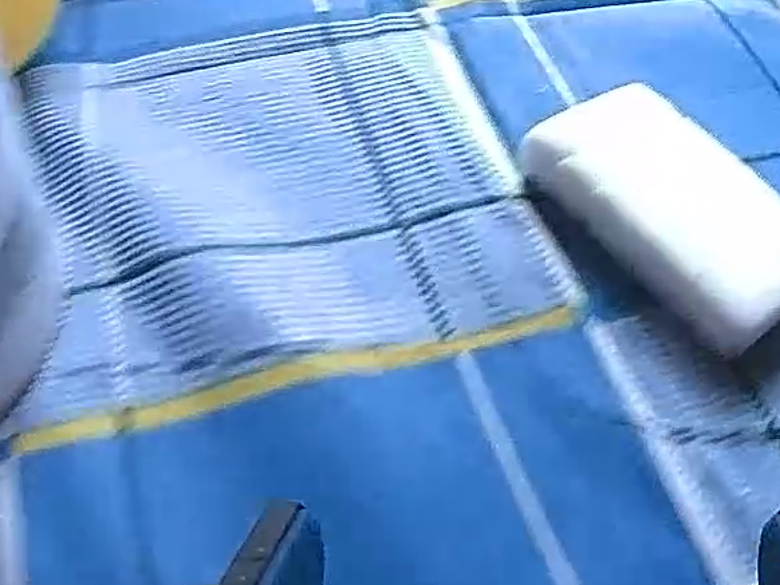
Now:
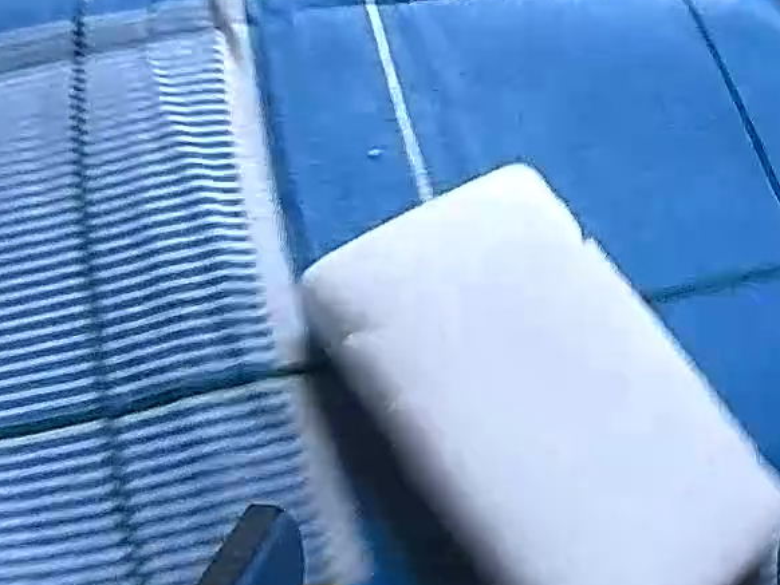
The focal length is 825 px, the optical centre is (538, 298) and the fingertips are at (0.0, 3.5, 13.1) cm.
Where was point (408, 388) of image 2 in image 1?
[600, 183]
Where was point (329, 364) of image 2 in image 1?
[540, 192]
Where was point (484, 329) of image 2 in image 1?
[640, 155]
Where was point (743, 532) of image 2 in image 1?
out of view
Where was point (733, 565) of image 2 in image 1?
out of view
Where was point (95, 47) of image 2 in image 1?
[341, 38]
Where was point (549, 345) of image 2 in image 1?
[677, 164]
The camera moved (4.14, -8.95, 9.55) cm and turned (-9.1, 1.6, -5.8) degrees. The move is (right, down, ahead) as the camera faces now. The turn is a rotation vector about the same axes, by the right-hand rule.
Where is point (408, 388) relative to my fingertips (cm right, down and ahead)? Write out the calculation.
Match in image 1: (600, 183)
Lens distortion: small
Without the rotation = (600, 183) rotated by (9.1, -1.6, 5.8) degrees = (597, 52)
Shift in y = 52 - 388 = -336 px
Pixels from centre = 52 - 298 = -246 px
Depth = (focal length * move down - pixels from centre * move ahead) / shift = (825 * (-8.95) - (-246) * 9.55) / (-336) = (-7383.75 - (-2349.3)) / (-336) = -5034.45 / (-336) = 15.0 cm
Right of the camera = (x - centre x) * depth / focal length = (408 - 538) * 15.0 / 825 = -2.4 cm
Down from the camera = (y - centre y) * depth / focal length = (388 - 298) * 15.0 / 825 = 1.6 cm
From the fingertips = (right, down, depth) - fingertips = (-2.4, 1.6, 15.0) - (0.0, 3.5, 13.1) = (-2.4, -1.9, 1.9) cm
Would the fingertips close on that exact spot? no
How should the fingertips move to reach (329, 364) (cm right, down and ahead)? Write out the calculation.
Match in image 1: (540, 192)
Lens distortion: small
Without the rotation = (540, 192) rotated by (9.1, -1.6, 5.8) degrees = (534, 55)
Shift in y = 55 - 364 = -309 px
Pixels from centre = 55 - 298 = -243 px
Depth = (focal length * move down - pixels from centre * move ahead) / shift = (825 * (-8.95) - (-243) * 9.55) / (-309) = (-7383.75 - (-2320.65)) / (-309) = -5063.1 / (-309) = 16.4 cm
Right of the camera ≈ -4.3 cm
Down from the camera ≈ 1.4 cm
From the fingertips = (right, down, depth) - fingertips = (-4.3, 1.4, 16.4) - (0.0, 3.5, 13.1) = (-4.3, -2.1, 3.3) cm
Would the fingertips close on that exact spot? no
